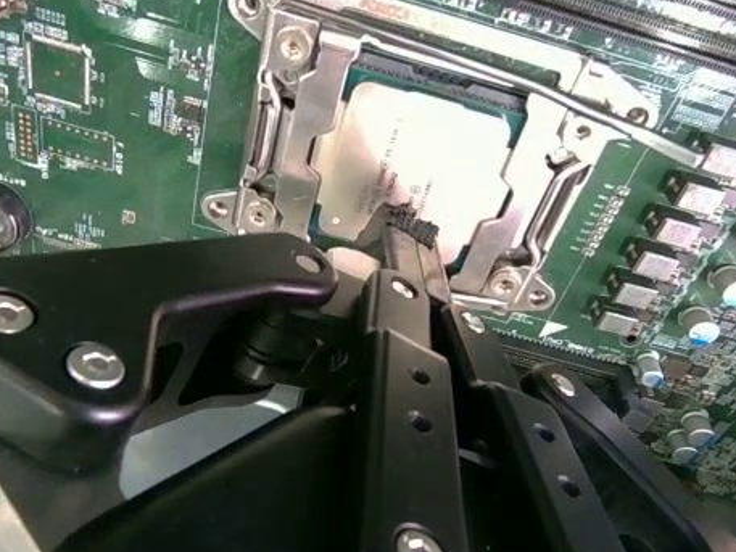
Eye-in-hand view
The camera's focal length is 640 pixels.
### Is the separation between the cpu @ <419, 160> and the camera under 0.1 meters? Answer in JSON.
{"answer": false}

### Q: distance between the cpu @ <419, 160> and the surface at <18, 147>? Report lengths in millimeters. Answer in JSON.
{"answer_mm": 110}

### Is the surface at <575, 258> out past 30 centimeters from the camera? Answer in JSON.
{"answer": false}

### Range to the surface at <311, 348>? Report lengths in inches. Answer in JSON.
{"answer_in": 4.5}

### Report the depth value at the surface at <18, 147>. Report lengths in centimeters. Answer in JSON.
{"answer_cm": 17.2}

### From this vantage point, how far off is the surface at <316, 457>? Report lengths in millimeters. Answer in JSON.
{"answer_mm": 81}

